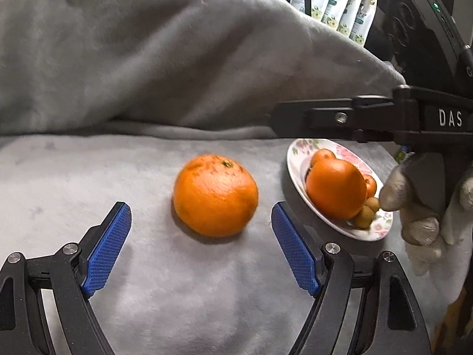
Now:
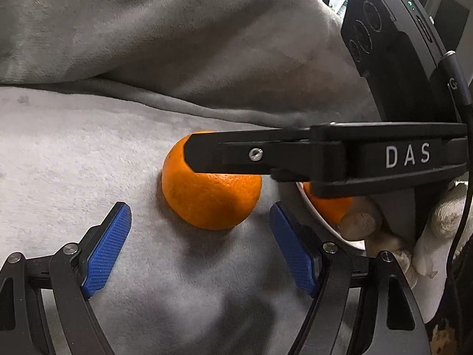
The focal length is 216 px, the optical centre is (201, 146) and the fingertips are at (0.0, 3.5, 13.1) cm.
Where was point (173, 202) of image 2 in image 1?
[183, 217]
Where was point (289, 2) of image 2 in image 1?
[267, 22]
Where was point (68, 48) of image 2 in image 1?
[81, 98]
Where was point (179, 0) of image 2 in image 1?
[166, 45]
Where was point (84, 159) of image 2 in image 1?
[108, 190]
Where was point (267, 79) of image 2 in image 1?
[262, 96]
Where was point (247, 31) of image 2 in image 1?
[234, 58]
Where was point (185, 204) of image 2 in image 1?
[192, 217]
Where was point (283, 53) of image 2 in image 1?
[270, 70]
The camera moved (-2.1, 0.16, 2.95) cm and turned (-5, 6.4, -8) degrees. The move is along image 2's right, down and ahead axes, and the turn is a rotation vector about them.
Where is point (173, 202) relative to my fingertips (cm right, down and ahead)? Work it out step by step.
Same point in image 1: (183, 217)
Lens distortion: small
Corrected for the turn = (183, 217) rotated by (5, -6.4, 8) degrees = (151, 193)
Parallax in x = 151 − 173 = -22 px
Pixels from centre = 151 − 201 = -50 px
Depth = (focal length × move right − pixels from centre × move ahead) / parallax = (216 × (-2.1) − (-50) × 2.95) / (-22) = (-453.6 − (-147.5)) / (-22) = -306.1 / (-22) = 13.9 cm
Right of the camera = (x − centre x) × depth / focal length = (173 − 201) × 13.9 / 216 = -1.8 cm
Down from the camera = (y − centre y) × depth / focal length = (202 − 146) × 13.9 / 216 = 3.6 cm
Offset = (right, down, depth) − fingertips = (-1.8, 3.6, 13.9) − (0.0, 3.5, 13.1) = (-1.8, 0.1, 0.8) cm
Between the fingers? maybe
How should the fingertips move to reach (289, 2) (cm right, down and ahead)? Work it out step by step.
Same point in image 1: (267, 22)
Lens distortion: too large to triangulate
Estimated depth ≈ 18.3 cm
Right of the camera ≈ 9.6 cm
Down from the camera ≈ -15.7 cm
Offset = (right, down, depth) − fingertips = (9.6, -15.7, 18.3) − (0.0, 3.5, 13.1) = (9.6, -19.2, 5.2) cm
Between the fingers? no
